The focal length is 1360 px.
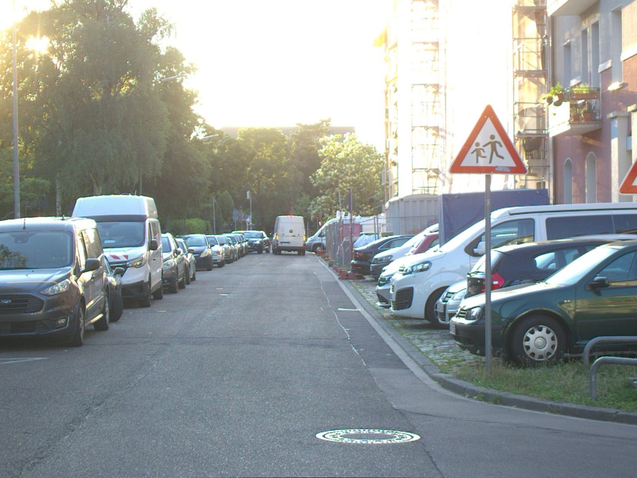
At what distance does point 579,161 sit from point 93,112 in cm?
2591

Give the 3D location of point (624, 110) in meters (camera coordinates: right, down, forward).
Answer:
(8.10, -3.38, 36.16)

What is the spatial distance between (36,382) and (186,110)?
211 ft

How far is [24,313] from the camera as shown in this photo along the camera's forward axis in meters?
17.8

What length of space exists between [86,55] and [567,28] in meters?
23.9

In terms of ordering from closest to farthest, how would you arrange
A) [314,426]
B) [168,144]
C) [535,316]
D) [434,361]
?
1. [314,426]
2. [535,316]
3. [434,361]
4. [168,144]

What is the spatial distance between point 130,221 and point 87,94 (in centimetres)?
3088

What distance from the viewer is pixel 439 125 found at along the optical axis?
65.1 m

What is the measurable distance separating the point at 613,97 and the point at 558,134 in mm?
5981

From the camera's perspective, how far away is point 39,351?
1812 cm

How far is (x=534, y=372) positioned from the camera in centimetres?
1439

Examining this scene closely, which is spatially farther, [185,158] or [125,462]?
[185,158]

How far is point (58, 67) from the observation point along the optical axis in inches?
2324

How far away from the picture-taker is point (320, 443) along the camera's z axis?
10124 millimetres

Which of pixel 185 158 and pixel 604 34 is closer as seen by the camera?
pixel 604 34

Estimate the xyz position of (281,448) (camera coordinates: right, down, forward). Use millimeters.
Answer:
(-265, 1491, 9789)

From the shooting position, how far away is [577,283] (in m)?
15.7

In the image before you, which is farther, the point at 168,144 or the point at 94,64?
the point at 168,144

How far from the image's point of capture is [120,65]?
195 ft

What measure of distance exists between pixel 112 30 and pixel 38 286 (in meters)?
42.1

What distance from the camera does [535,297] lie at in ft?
49.0

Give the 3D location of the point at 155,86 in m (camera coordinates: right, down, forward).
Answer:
(-7.53, -6.97, 62.78)

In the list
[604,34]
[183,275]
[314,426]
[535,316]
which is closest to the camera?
[314,426]
